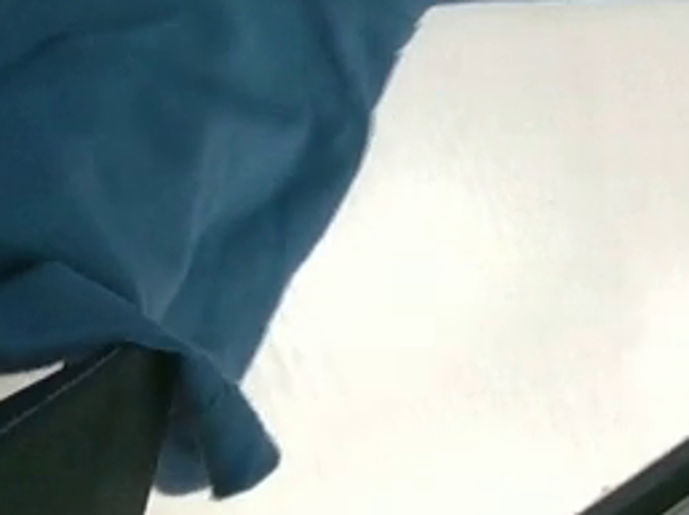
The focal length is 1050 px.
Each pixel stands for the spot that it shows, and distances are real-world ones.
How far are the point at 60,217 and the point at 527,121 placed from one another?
0.134 m

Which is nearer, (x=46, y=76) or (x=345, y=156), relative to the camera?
(x=46, y=76)

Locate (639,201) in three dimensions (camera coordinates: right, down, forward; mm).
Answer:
(92, -17, 322)

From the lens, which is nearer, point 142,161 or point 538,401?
point 142,161

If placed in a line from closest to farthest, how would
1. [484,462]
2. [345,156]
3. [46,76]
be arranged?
[46,76] < [345,156] < [484,462]

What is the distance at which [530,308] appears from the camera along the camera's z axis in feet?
1.025

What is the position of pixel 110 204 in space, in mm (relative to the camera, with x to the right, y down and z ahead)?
(-52, -12, 239)

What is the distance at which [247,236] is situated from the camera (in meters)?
0.267

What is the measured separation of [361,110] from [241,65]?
0.114 ft

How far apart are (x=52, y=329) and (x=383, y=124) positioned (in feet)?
0.333

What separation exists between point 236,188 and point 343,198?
30 mm

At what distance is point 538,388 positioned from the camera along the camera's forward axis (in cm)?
32.0

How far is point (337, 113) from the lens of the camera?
269 millimetres

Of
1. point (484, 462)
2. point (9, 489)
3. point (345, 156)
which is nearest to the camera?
point (9, 489)

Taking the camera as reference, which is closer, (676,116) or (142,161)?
(142,161)

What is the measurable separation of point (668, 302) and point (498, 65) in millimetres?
105

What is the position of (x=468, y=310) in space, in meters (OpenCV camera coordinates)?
(0.035, 0.016, 0.303)

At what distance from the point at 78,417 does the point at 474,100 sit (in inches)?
7.47

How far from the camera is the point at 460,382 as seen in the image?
307 millimetres

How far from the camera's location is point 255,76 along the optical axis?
0.839 feet

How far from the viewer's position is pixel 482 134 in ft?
0.962

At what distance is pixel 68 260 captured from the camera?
0.235m

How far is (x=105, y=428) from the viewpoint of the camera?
5.10 inches
